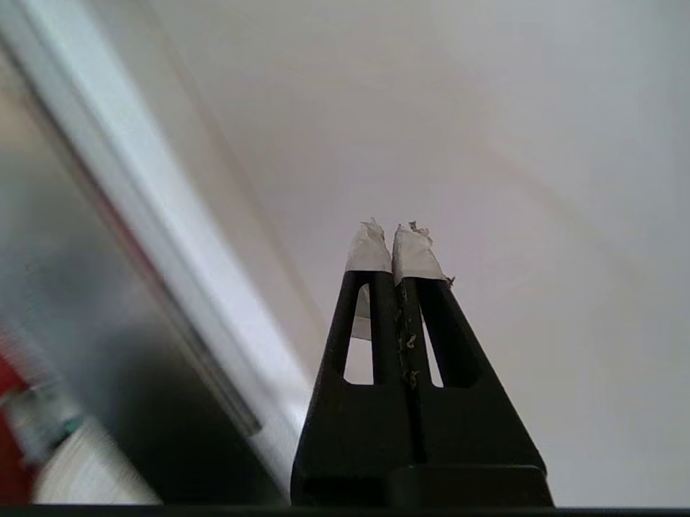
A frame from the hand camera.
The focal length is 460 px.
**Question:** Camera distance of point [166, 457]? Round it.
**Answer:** roughly 23 inches

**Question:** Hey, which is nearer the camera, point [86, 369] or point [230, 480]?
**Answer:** point [86, 369]

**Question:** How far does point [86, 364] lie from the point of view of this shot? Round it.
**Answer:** roughly 21 inches

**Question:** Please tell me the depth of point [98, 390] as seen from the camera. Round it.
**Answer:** roughly 21 inches

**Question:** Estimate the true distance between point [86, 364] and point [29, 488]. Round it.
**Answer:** roughly 9 inches

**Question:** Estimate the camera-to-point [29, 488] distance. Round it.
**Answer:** roughly 23 inches

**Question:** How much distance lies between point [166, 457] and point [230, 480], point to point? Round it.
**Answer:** roughly 4 inches

